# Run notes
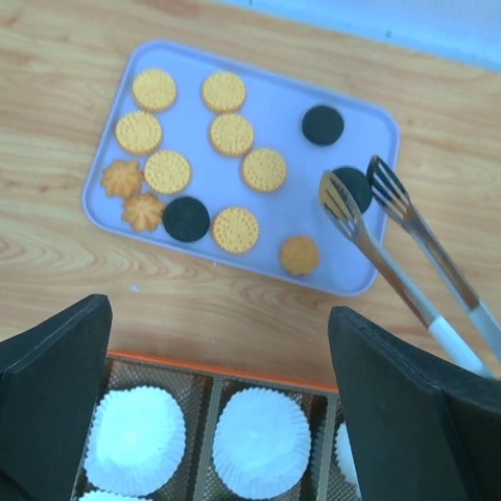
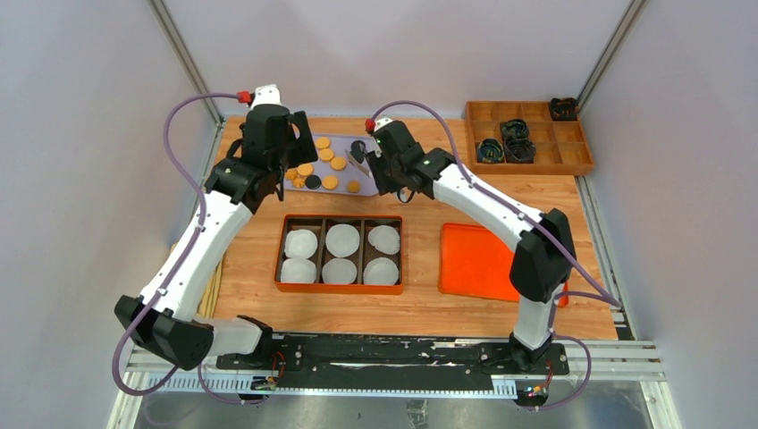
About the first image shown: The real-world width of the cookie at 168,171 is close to 4.7 cm.
